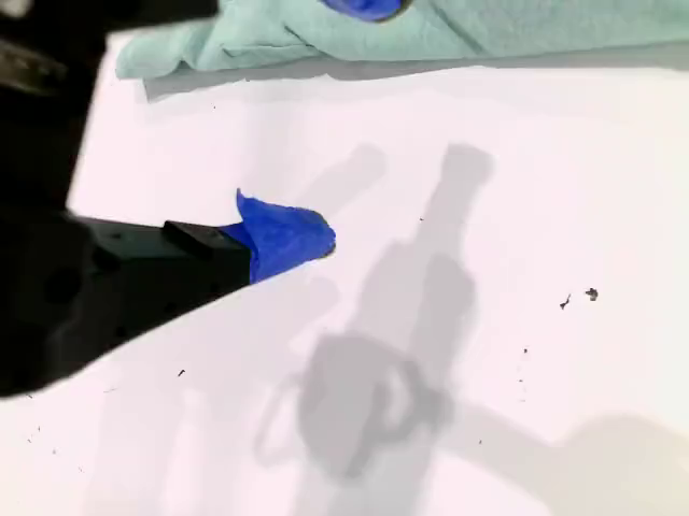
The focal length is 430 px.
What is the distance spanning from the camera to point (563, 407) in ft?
0.39

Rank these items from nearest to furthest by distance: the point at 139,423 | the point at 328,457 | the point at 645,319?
the point at 645,319, the point at 328,457, the point at 139,423

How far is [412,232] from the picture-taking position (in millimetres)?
159

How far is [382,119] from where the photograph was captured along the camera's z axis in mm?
177

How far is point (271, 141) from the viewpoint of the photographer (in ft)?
0.70

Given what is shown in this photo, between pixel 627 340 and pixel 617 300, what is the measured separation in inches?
0.44

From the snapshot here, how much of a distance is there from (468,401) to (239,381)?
0.346 ft

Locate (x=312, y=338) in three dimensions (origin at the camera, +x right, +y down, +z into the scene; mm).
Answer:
(-14, 31, 175)

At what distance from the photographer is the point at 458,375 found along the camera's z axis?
13.9 centimetres

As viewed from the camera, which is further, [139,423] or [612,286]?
[139,423]

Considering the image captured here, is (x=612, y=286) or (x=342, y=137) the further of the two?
(x=342, y=137)

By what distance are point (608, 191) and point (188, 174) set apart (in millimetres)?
206

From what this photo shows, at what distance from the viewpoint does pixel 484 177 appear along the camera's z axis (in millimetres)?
147

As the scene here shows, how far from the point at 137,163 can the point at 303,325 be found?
16.9 cm

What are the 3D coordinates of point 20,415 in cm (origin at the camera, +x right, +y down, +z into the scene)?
(-22.4, 10.4, 28.7)

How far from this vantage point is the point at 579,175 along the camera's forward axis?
12.9 cm

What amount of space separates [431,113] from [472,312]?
0.08 metres

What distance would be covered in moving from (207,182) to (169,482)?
154 mm

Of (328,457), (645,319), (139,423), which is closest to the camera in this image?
(645,319)

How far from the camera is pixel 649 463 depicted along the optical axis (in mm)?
107

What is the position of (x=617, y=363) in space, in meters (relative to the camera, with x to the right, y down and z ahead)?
(0.074, 0.027, 0.115)

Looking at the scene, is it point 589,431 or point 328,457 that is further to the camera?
point 328,457

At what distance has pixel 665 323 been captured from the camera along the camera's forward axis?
111 mm
